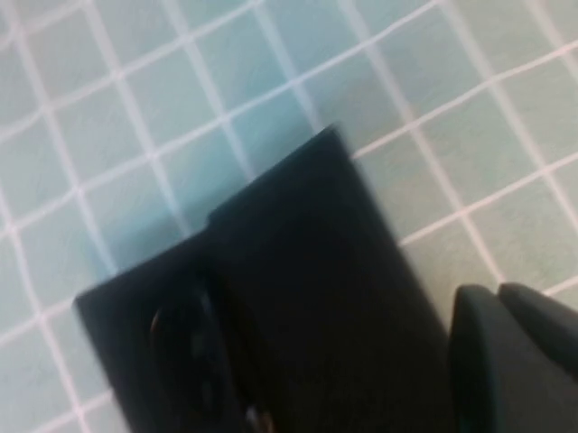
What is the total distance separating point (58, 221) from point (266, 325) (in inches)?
5.23

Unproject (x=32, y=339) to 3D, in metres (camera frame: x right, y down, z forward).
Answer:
(-0.133, 0.058, 0.288)

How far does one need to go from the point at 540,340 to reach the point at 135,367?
0.192 metres

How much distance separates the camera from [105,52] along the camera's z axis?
0.313 metres

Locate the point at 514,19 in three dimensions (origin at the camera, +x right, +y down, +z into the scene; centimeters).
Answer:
(11.9, -10.9, 28.9)

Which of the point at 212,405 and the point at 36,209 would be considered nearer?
the point at 212,405

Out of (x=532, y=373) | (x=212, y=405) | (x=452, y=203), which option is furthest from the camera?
(x=452, y=203)

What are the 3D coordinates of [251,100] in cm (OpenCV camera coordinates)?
(-1.9, -7.0, 29.8)

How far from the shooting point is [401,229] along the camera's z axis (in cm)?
27.6

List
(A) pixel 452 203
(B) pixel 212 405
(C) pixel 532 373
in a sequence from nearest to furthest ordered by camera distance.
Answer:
1. (C) pixel 532 373
2. (B) pixel 212 405
3. (A) pixel 452 203

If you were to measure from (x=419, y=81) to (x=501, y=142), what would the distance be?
0.173 feet

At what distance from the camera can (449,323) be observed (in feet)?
0.865

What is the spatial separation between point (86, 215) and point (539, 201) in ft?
0.765

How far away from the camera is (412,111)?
11.27 inches

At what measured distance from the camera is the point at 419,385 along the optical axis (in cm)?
24.4

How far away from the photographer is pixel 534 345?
0.081m

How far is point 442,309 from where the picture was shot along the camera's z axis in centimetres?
26.5

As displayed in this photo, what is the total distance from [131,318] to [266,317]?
0.060m

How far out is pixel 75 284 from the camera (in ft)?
0.953

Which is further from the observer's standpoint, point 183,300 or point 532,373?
point 183,300

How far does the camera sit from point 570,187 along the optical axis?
0.270 meters

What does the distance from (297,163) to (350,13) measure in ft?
0.316
